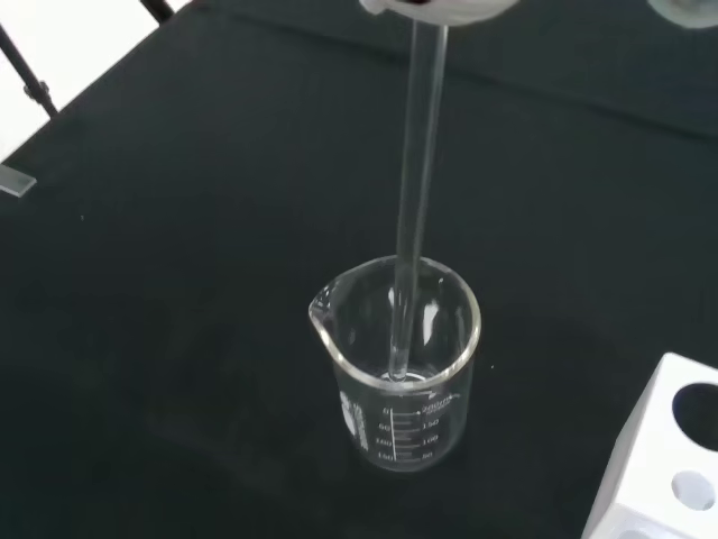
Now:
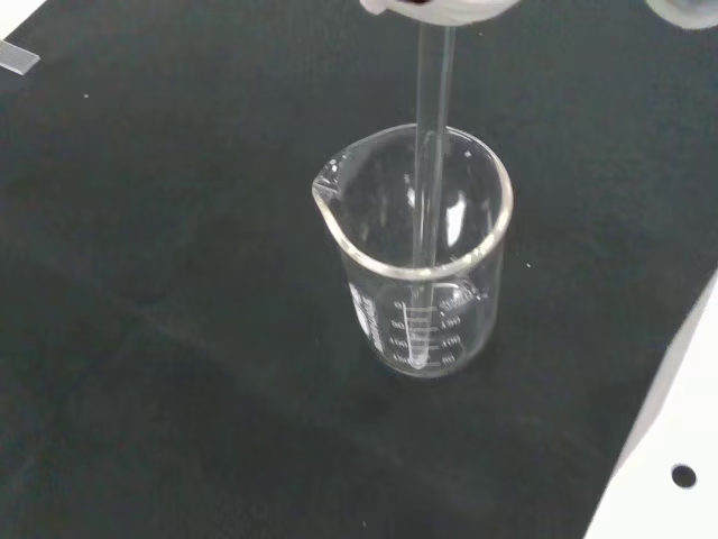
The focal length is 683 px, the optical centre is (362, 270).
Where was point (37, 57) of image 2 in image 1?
[34, 180]
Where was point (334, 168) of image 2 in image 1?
[327, 294]
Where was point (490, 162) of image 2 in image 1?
[461, 289]
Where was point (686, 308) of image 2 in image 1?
[629, 402]
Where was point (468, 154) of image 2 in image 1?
[441, 280]
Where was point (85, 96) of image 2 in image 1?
[81, 216]
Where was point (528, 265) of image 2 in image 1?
[492, 366]
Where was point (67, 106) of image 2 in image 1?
[65, 225]
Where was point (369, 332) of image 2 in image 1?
[356, 433]
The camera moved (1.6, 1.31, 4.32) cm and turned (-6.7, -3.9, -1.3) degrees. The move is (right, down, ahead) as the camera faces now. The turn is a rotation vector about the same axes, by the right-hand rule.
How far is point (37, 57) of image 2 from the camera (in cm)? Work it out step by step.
In image 1: (34, 180)
Lens distortion: small
Corrected for the turn = (34, 180) rotated by (6.7, 3.9, 1.3) degrees = (86, 94)
Parallax in x = 86 - 37 = 49 px
Pixels from centre = 86 - 362 = -276 px
Depth = (focal length · move right - pixels from centre · move ahead) / parallax = (683 · 1.6 - (-276) · 4.32) / 49 = (1092.8 - (-1192.32)) / 49 = 2285.12 / 49 = 46.6 cm
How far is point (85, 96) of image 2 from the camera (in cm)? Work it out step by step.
In image 1: (81, 216)
Lens distortion: small
Corrected for the turn = (81, 216) rotated by (6.7, 3.9, 1.3) degrees = (132, 131)
Parallax in x = 132 - 85 = 47 px
Pixels from centre = 132 - 362 = -230 px
Depth = (focal length · move right - pixels from centre · move ahead) / parallax = (683 · 1.6 - (-230) · 4.32) / 47 = (1092.8 - (-993.6)) / 47 = 2086.4 / 47 = 44.4 cm
